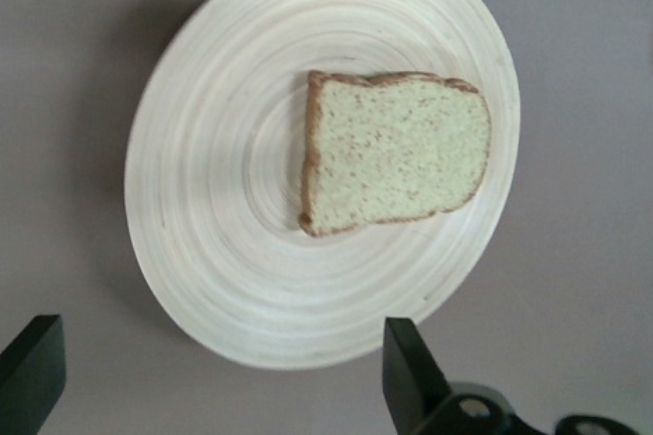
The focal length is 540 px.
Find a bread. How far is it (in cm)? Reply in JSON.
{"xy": [397, 141], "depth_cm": 38.9}
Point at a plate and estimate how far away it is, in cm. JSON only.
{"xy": [273, 298], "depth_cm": 39.9}
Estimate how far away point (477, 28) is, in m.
0.384
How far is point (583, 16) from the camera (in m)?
0.482
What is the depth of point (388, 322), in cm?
14.4
